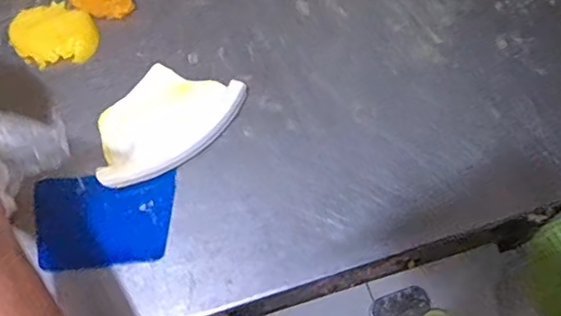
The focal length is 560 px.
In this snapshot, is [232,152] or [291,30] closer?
[232,152]

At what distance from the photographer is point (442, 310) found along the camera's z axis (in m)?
1.346

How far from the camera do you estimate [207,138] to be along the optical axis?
562 mm

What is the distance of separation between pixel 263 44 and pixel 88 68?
7.61 inches

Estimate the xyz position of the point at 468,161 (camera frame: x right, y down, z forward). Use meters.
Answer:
(0.190, 0.004, 0.559)

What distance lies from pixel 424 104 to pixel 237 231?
0.781 ft

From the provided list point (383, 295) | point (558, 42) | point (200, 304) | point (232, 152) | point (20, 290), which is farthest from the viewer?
point (383, 295)

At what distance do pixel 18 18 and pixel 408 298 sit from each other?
3.514 ft

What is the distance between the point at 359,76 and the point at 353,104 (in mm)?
37

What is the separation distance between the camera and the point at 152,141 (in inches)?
21.94

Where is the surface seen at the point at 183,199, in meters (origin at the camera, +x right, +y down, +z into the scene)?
(-0.093, 0.040, 0.541)

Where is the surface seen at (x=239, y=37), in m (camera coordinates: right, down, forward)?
(-0.046, -0.136, 0.623)

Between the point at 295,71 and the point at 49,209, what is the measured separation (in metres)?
0.285

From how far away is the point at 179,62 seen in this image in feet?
1.990

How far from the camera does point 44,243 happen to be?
523 mm

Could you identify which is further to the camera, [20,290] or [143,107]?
[143,107]

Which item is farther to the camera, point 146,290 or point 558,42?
point 558,42

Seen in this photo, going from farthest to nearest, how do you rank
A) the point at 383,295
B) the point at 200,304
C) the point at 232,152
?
1. the point at 383,295
2. the point at 232,152
3. the point at 200,304

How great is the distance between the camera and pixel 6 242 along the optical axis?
350 millimetres

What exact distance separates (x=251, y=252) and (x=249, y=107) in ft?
0.499

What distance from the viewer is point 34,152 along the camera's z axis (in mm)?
395

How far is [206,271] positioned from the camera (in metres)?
0.515

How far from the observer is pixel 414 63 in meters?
0.611
